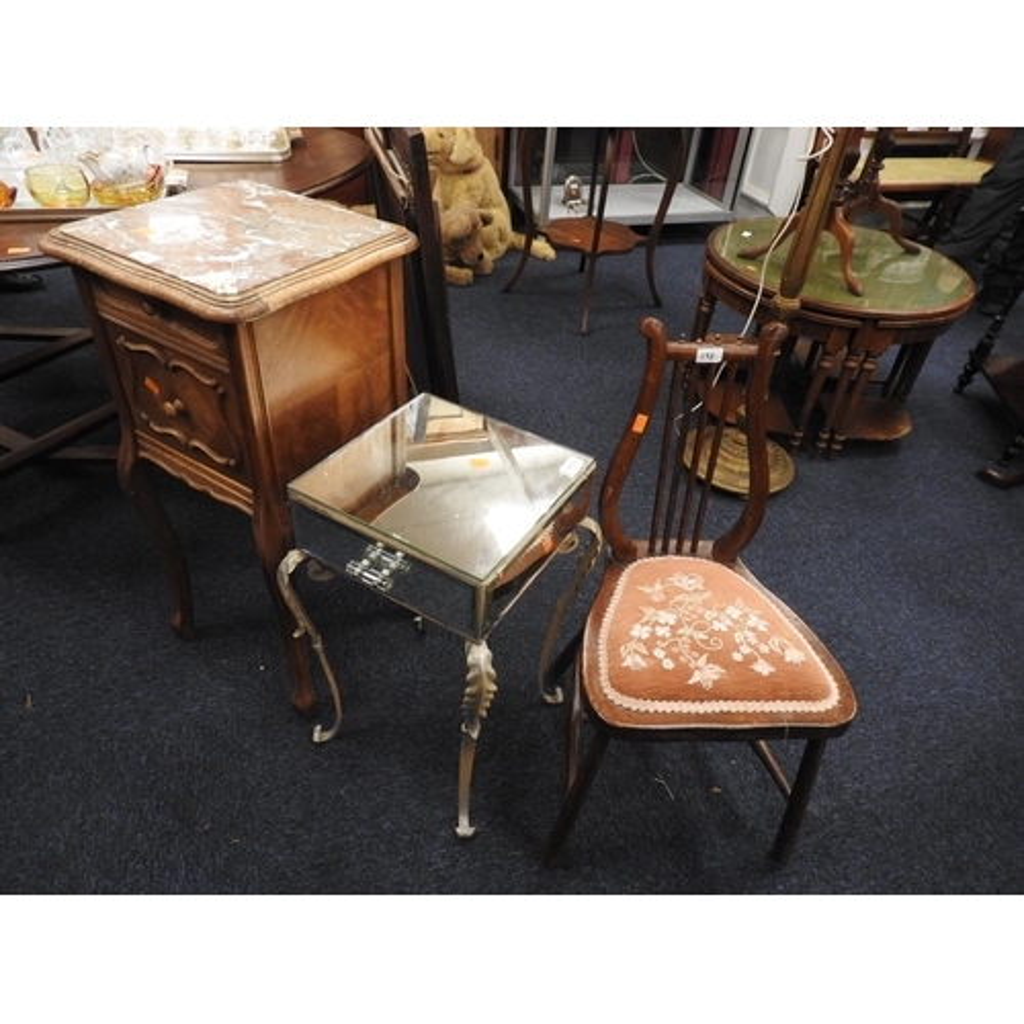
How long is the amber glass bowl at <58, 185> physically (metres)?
approximately 0.12m
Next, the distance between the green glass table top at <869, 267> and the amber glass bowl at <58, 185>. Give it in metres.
approximately 1.77m
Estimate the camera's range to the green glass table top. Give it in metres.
approximately 2.29m
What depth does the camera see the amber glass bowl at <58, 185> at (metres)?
approximately 1.78m
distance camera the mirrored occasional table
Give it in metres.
approximately 1.32m
